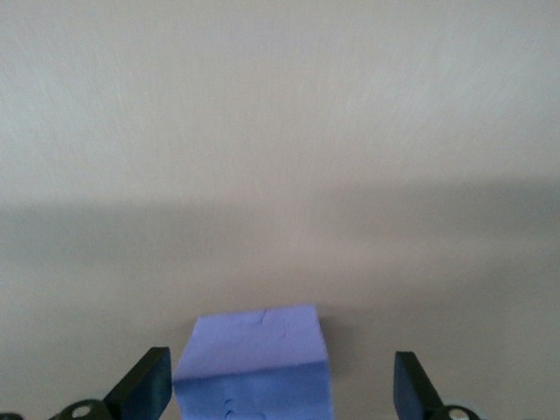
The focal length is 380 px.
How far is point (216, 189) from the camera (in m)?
0.192
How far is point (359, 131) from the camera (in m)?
0.192
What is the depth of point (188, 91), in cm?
18.3
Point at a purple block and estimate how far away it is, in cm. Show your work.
Position in the image: (252, 374)
Edges: (177, 396), (330, 379)
Span in the image = sqrt((330 - 177)**2 + (396 - 379)**2) = 154 px
Real span ~ 5.9 cm
Distance = focal length * real span / span in the image = 380 * 5.9 / 154 = 14.6 cm
